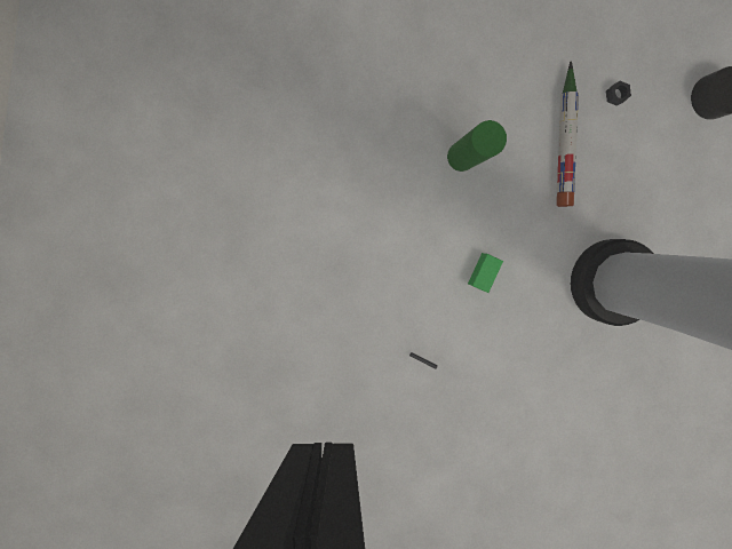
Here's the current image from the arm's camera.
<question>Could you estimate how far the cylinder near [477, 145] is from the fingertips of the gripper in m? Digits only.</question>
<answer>0.303</answer>
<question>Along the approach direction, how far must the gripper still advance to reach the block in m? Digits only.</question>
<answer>0.306</answer>
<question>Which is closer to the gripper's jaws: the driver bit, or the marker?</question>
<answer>driver bit</answer>
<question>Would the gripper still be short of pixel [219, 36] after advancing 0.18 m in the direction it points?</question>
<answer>yep</answer>
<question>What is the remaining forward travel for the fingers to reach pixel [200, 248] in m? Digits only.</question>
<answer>0.309</answer>
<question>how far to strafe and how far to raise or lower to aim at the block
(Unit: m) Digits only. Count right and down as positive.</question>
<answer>(0.138, -0.037)</answer>
